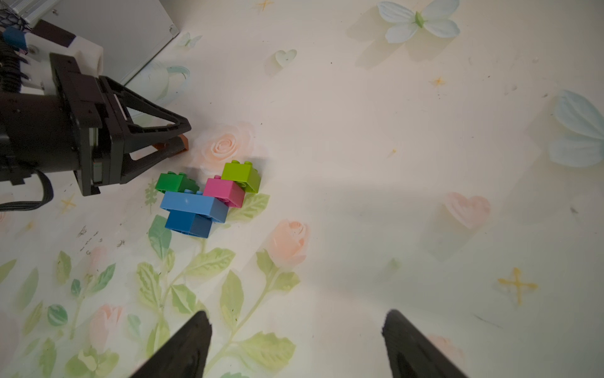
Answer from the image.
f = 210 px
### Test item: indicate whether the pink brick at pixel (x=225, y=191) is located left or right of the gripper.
Left

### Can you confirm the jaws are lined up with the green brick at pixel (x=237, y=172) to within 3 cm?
No

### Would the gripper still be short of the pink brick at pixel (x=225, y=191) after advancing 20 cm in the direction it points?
No

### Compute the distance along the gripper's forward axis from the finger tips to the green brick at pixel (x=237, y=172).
About 15.4 cm

